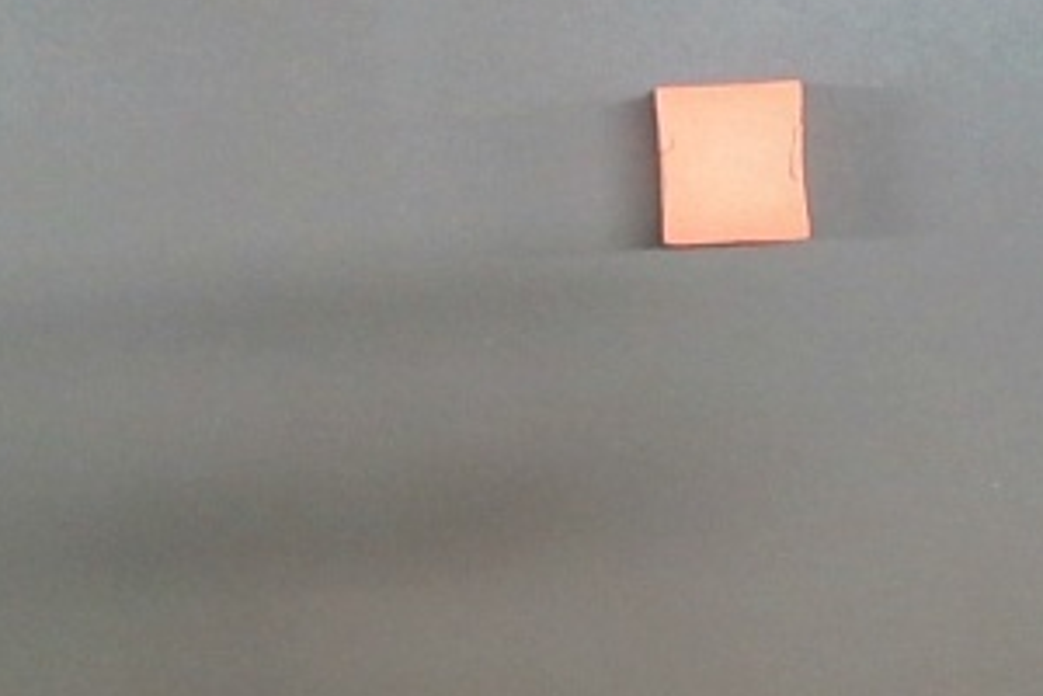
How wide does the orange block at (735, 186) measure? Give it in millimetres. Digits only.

56

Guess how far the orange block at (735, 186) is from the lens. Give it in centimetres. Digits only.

54.8

